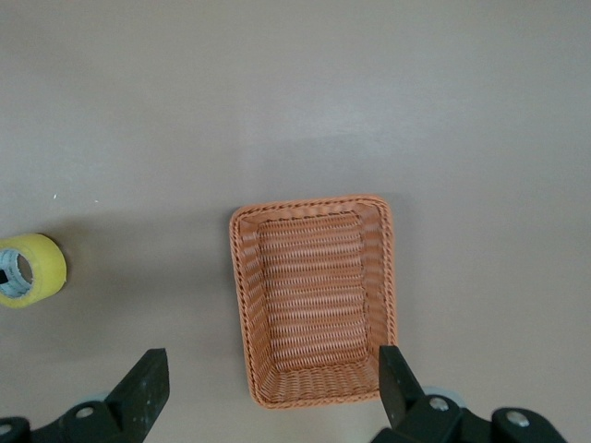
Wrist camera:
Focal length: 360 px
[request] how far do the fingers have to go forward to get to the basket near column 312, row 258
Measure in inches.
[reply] approximately 17.3 in
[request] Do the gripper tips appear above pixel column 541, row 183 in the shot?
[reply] no
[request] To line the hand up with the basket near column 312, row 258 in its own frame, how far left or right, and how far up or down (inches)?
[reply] right by 1.6 in, down by 2.1 in
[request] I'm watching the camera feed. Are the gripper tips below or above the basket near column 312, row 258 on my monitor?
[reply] below
